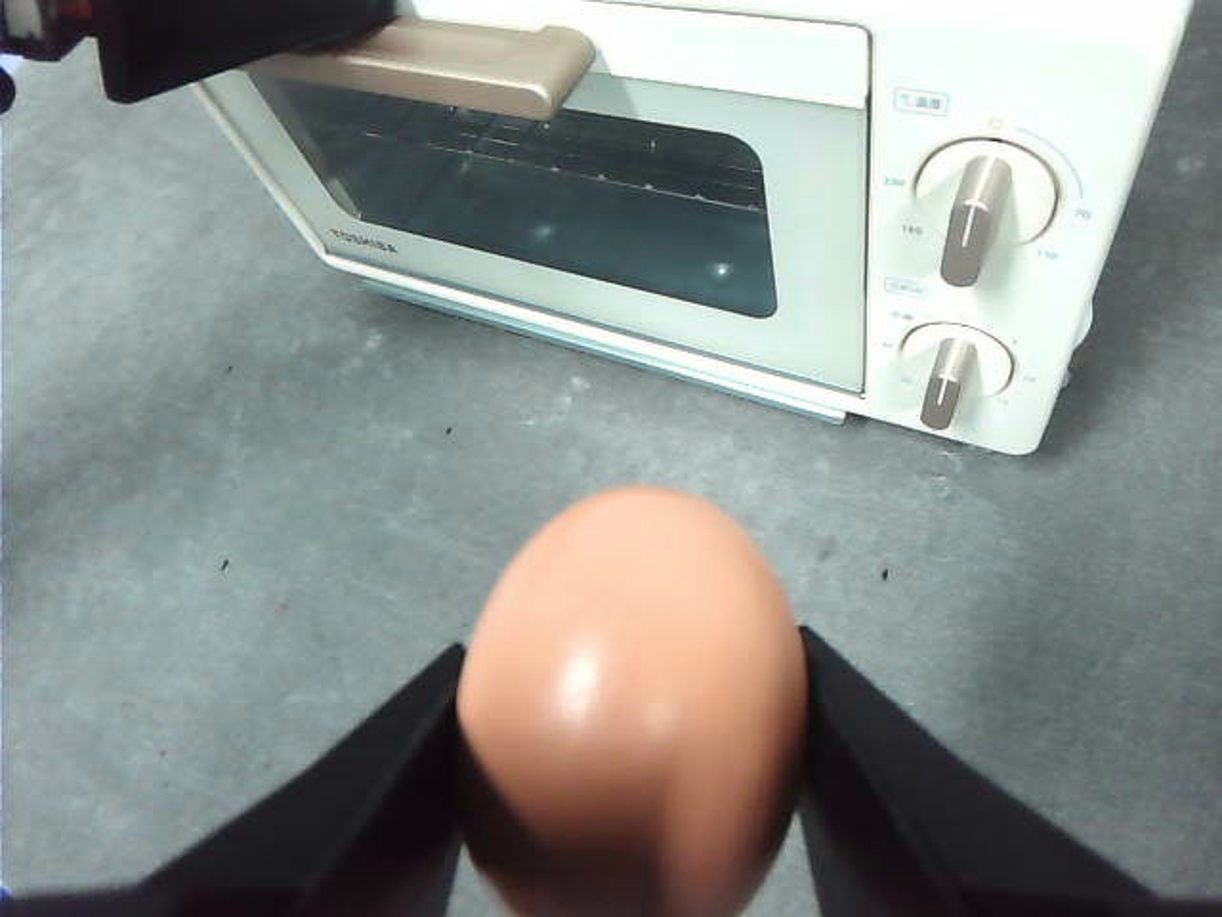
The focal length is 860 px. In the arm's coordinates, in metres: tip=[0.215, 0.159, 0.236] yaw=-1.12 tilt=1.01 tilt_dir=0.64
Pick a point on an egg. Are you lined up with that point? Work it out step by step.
Egg: at (631, 688)
Where the gripper would land if it went straight down: (633, 662)
Error right in the image ≈ 0.009 m
Error up in the image ≈ -0.016 m
Image right, in the arm's axes = (cos(yaw), sin(yaw)) = (cos(-1.12), sin(-1.12)) = (0.436, -0.900)
Image up, in the arm's axes = (-sin(yaw), cos(yaw)) = (0.900, 0.436)
Move = error right · image right + error up · image up = 0.009 · (0.436, -0.900) + (-0.016) · (0.900, 0.436) = (-0.010, -0.015) m
Goal = tip + move = (0.215, 0.159) + (-0.010, -0.015) = (0.205, 0.144) m
Distance to move = √((-0.010)² + (-0.015)²) = 0.018 m
Lined up (within 0.02 m)? 0.018 < 0.02, so yes
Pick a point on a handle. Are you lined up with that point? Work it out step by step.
Handle: at (442, 75)
Where the gripper would land if it went straight down: (633, 662)
Error right in the image ≈ -0.060 m
Error up in the image ≈ 0.184 m
Image right, in the arm's axes = (cos(yaw), sin(yaw)) = (cos(-1.12), sin(-1.12)) = (0.436, -0.900)
Image up, in the arm's axes = (-sin(yaw), cos(yaw)) = (0.900, 0.436)
Move = error right · image right + error up · image up = -0.060 · (0.436, -0.900) + 0.184 · (0.900, 0.436) = (0.139, 0.134) m
Goal = tip + move = (0.215, 0.159) + (0.139, 0.134) = (0.354, 0.293) m
Distance to move = √(0.139² + 0.134²) = 0.193 m
Lined up (within 0.02 m)? 0.193 ≥ 0.02, so no
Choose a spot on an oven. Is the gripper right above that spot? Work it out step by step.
Oven: at (764, 191)
Where the gripper would land if it went straight down: (633, 662)
Error right in the image ≈ 0.024 m
Error up in the image ≈ 0.183 m
Image right, in the arm's axes = (cos(yaw), sin(yaw)) = (cos(-1.12), sin(-1.12)) = (0.436, -0.900)
Image up, in the arm's axes = (-sin(yaw), cos(yaw)) = (0.900, 0.436)
Move = error right · image right + error up · image up = 0.024 · (0.436, -0.900) + 0.183 · (0.900, 0.436) = (0.175, 0.058) m
Goal = tip + move = (0.215, 0.159) + (0.175, 0.058) = (0.390, 0.217) m
Distance to move = √(0.175² + 0.058²) = 0.184 m
Lined up (within 0.02 m)? 0.184 ≥ 0.02, so no
